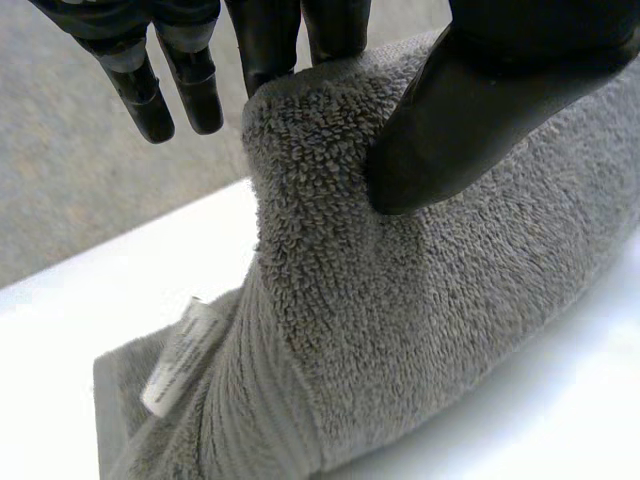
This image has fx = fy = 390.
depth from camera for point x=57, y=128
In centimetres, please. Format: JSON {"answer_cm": 59.9}
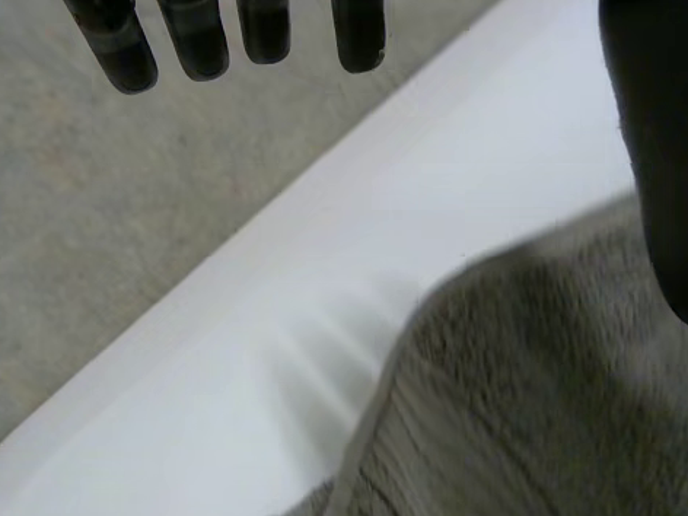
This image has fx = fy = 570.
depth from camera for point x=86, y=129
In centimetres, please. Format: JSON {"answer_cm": 52.8}
